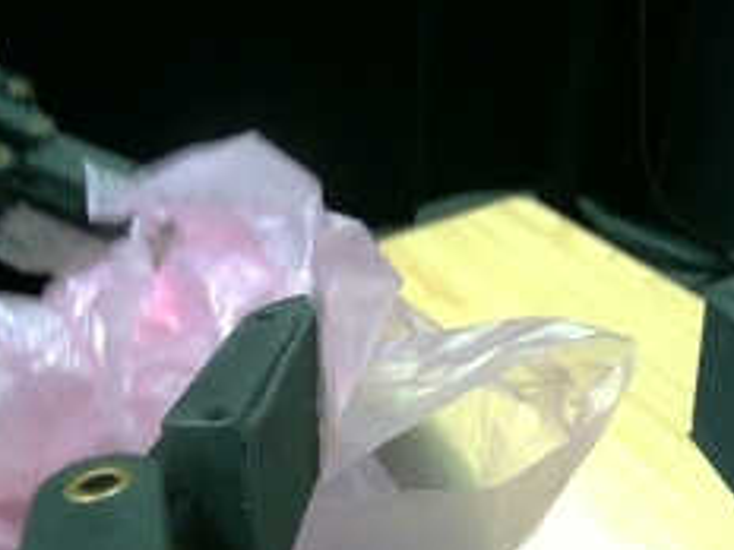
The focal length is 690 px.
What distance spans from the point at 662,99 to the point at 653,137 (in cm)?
9.5

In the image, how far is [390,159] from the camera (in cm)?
163.3

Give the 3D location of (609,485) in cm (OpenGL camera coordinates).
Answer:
(15.5, -13.5, -42.2)

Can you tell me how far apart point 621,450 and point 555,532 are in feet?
0.276

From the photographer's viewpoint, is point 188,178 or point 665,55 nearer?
point 188,178

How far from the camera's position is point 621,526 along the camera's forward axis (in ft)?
1.299

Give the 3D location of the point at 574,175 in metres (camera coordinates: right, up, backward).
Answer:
(0.533, 0.256, -1.718)

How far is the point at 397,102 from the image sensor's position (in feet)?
5.140

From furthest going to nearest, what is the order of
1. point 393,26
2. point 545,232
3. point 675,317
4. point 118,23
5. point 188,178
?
point 393,26, point 118,23, point 545,232, point 675,317, point 188,178

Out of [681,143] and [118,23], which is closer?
[118,23]

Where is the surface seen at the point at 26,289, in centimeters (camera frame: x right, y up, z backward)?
(-66.2, -2.9, -144.7)

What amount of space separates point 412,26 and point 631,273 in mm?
1035

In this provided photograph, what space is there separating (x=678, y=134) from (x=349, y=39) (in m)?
0.818

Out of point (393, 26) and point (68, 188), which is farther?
point (393, 26)

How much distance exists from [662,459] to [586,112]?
1357 mm

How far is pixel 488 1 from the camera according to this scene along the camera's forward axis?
153.8 centimetres

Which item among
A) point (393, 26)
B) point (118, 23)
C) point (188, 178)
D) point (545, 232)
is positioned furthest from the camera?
point (393, 26)

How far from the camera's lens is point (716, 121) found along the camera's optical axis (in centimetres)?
153.4

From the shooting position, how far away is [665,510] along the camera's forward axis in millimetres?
403

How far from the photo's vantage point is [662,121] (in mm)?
1621

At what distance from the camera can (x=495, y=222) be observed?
2.346 feet

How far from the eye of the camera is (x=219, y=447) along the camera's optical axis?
2.71 inches

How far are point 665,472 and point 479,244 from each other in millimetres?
308
